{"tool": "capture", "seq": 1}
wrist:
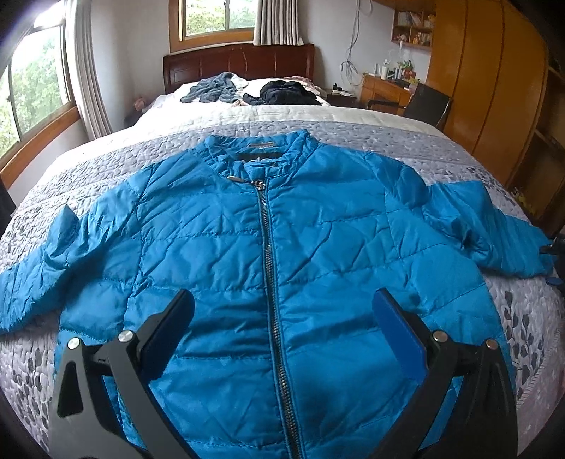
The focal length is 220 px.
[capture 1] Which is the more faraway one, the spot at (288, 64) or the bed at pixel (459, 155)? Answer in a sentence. Between the spot at (288, 64) and the bed at pixel (459, 155), the object deeper in the scene is the spot at (288, 64).
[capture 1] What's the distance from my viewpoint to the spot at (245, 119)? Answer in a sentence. In camera coordinates, the spot at (245, 119) has a depth of 46.6 centimetres.
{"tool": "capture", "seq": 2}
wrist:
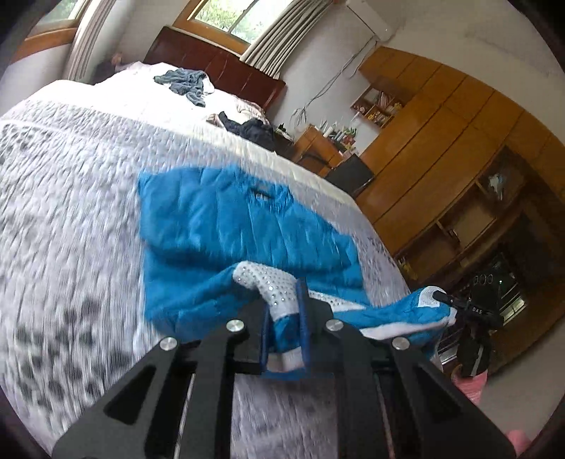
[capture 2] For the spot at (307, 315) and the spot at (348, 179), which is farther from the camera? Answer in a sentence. Comparing how far the spot at (307, 315) and the spot at (348, 179) are from the camera, the farther is the spot at (348, 179).
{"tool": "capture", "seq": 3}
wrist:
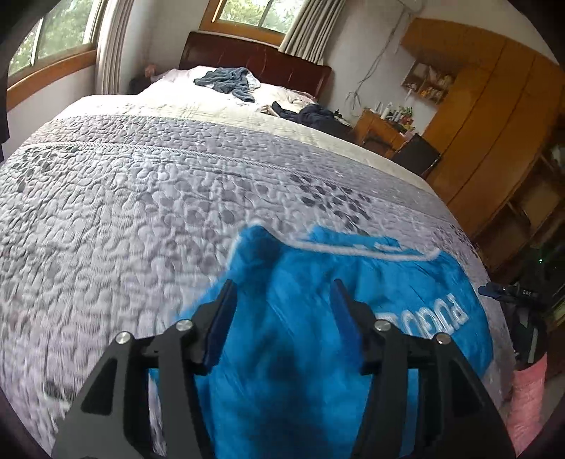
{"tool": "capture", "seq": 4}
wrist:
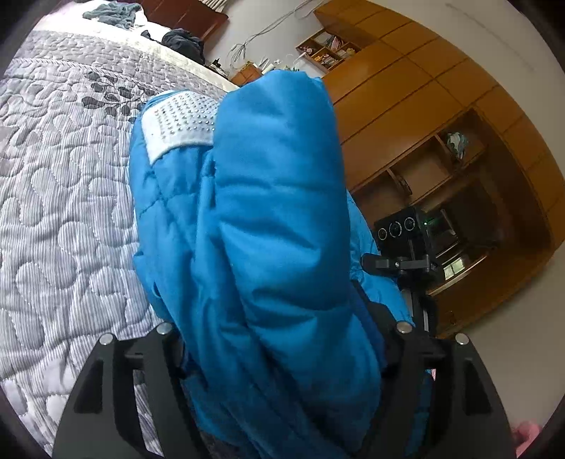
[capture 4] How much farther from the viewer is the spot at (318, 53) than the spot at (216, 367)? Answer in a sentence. Relative to the camera, the spot at (318, 53) is deeper than the spot at (216, 367) by 211.2 centimetres.
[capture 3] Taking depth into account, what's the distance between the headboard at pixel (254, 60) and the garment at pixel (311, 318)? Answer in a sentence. The estimated distance from the garment at pixel (311, 318) to the headboard at pixel (254, 60) is 275.4 centimetres.
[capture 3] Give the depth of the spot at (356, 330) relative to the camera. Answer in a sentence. From the lens, the spot at (356, 330) is about 7.5 centimetres away.
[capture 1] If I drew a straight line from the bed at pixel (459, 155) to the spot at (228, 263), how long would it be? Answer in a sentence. A straight line from the bed at pixel (459, 155) to the spot at (228, 263) would be 64.1 centimetres long.
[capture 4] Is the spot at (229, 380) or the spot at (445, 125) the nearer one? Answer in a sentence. In the comparison between the spot at (229, 380) and the spot at (445, 125), the closer to the camera is the spot at (229, 380).
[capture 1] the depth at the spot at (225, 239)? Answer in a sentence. The photo places the spot at (225, 239) at a depth of 20.9 centimetres.
